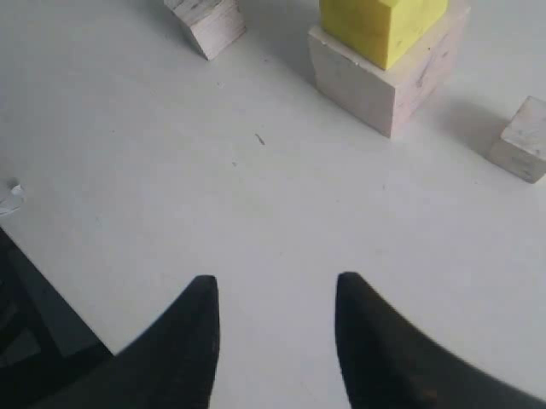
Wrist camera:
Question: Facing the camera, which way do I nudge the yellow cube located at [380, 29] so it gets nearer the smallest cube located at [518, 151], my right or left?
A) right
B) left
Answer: B)

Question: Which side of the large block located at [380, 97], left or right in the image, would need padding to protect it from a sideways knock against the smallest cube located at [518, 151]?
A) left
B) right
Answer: B)

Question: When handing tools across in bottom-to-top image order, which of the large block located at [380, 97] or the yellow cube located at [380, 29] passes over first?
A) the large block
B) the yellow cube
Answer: A)

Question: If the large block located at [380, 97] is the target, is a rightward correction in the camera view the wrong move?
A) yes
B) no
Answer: B)

